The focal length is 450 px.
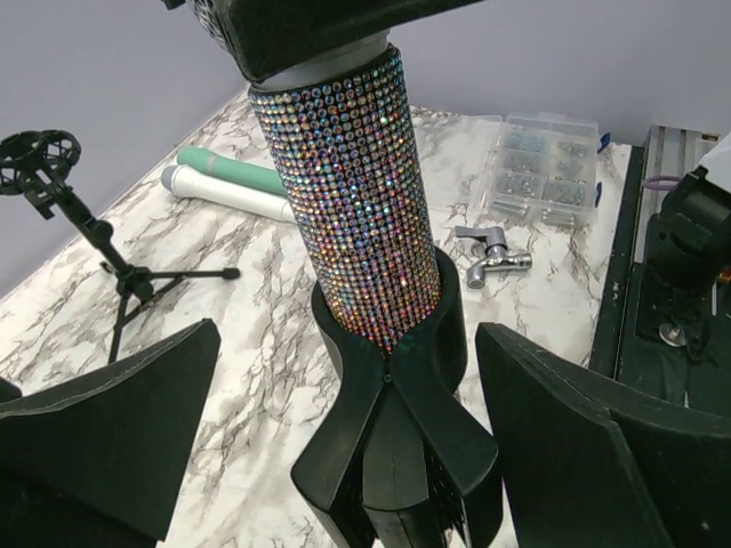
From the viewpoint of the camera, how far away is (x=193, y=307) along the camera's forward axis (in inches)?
21.92

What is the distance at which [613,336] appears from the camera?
19.17 inches

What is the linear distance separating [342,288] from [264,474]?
0.361 metres

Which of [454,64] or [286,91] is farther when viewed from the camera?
[454,64]

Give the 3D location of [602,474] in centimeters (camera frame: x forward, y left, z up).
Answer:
(7.2, -3.8, -3.2)

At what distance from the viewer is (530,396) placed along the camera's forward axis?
3.99 inches

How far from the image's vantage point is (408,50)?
30.31 inches

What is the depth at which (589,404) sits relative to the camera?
0.266ft

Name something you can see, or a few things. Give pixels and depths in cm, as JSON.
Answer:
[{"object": "microphone", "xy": [348, 206], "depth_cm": 11.2}]

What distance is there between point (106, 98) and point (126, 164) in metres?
0.103

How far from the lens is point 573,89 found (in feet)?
2.313

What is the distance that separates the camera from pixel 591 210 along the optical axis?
0.570 metres

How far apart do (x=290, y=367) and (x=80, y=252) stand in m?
0.383

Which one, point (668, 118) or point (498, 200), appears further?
point (668, 118)

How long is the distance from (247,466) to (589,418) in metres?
0.418

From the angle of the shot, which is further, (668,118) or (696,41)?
(668,118)

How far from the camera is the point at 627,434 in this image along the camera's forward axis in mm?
65

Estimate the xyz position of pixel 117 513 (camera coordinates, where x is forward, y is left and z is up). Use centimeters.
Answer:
(8.7, 5.0, -4.6)
